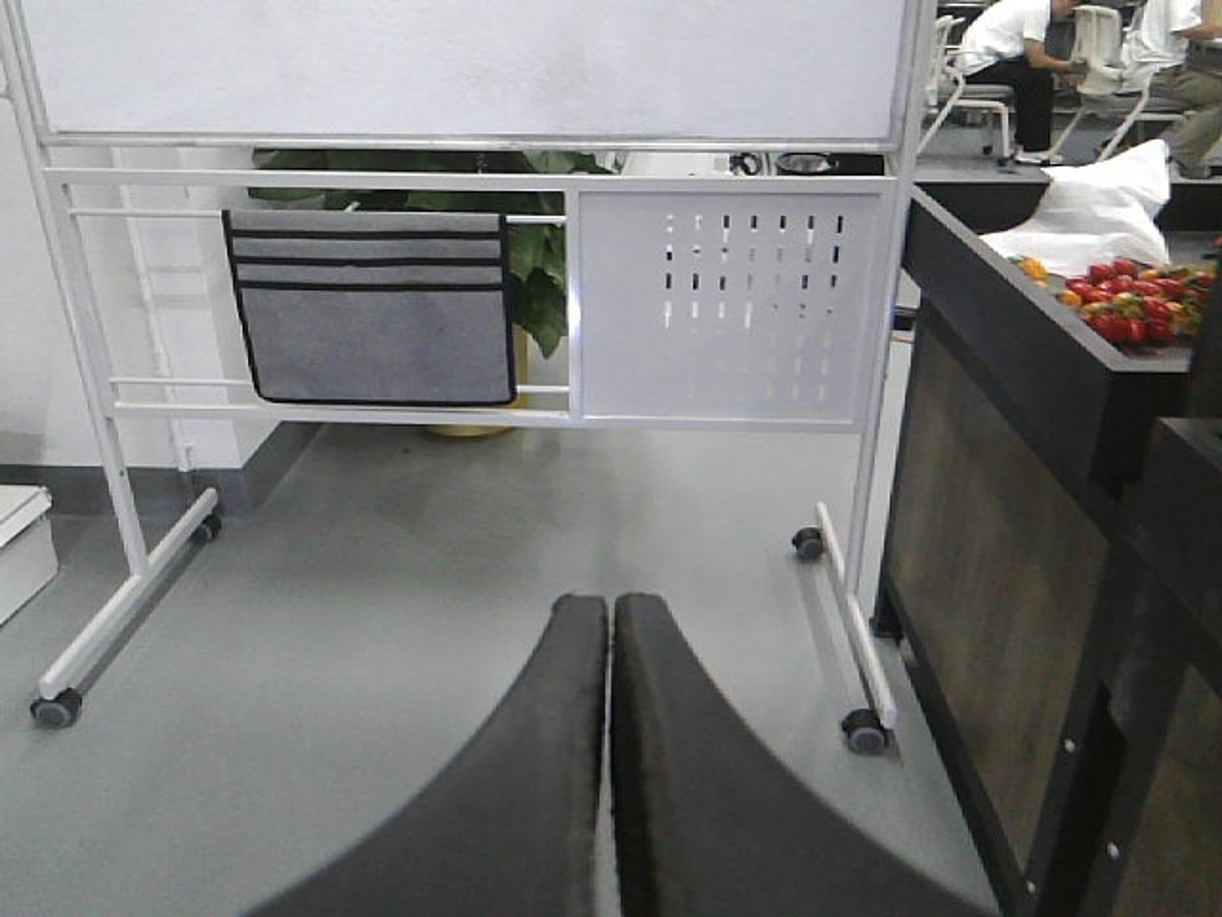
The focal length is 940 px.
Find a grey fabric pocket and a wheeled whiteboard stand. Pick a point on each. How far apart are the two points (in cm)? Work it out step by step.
Grey fabric pocket: at (373, 304), depth ≈ 137.3 cm
Wheeled whiteboard stand: at (457, 79), depth ≈ 124.0 cm
Offset across the image ≈ 31.2 cm
Depth offset = 137.3 − 124.0 = 13.3 cm
Distance = √(offset across the image² + depth offset²) = √(31.2² + 13.3²) = 33.9 cm
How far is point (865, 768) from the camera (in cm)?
133.8
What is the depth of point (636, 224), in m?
1.311
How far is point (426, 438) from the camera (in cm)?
232.0
